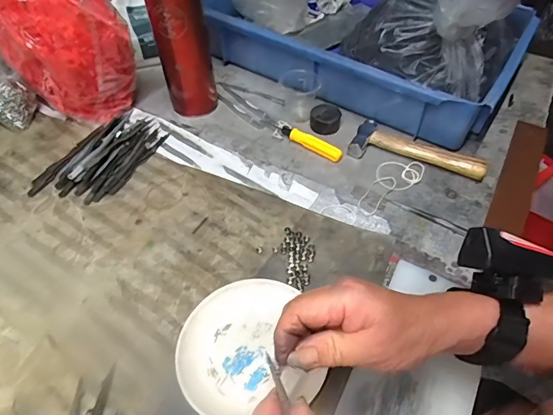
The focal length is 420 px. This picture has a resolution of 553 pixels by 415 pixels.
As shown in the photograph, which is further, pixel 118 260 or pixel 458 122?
pixel 458 122

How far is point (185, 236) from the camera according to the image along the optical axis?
0.434 metres

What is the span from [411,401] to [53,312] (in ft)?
1.015

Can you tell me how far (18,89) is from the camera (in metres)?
0.522

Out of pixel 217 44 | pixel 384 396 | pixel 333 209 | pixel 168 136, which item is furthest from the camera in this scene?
pixel 217 44

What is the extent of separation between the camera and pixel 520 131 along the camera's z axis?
53.9 cm

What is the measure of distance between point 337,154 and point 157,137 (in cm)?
21.9

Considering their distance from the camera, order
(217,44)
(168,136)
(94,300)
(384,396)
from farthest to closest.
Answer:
(217,44)
(168,136)
(94,300)
(384,396)

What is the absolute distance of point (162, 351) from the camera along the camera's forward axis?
1.169ft

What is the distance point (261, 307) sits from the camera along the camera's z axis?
1.201 ft

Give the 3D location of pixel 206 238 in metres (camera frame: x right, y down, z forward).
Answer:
(-0.070, 0.031, 0.431)

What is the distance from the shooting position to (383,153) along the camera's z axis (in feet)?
1.665

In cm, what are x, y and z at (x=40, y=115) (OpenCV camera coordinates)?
(-29.8, -11.7, 55.7)

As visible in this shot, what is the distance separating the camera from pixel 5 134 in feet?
1.756

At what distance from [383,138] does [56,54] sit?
1.205 ft

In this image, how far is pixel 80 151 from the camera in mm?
503

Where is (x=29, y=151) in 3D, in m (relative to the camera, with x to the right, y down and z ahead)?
(-0.289, -0.065, 0.517)

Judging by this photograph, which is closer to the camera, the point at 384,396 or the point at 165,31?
the point at 384,396

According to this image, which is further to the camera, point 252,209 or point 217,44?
point 217,44

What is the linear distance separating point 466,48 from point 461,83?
37 mm

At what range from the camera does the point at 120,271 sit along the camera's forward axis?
40.7 centimetres

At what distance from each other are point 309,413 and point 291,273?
0.167 metres

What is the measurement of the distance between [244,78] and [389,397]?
0.461 m
